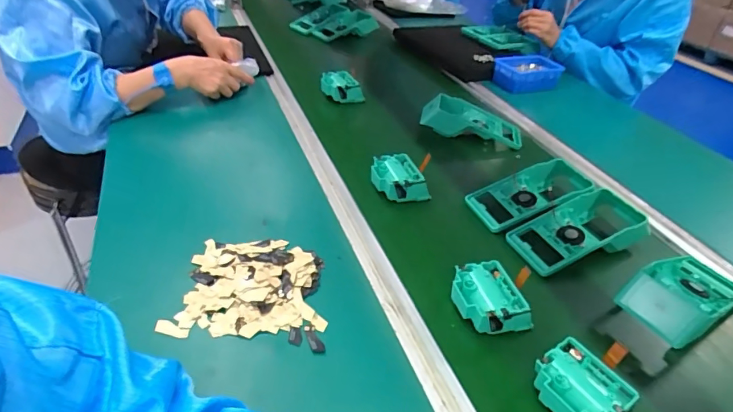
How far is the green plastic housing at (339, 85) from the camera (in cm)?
93.3
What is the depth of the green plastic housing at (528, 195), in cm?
66.5
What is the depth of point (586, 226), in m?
0.579
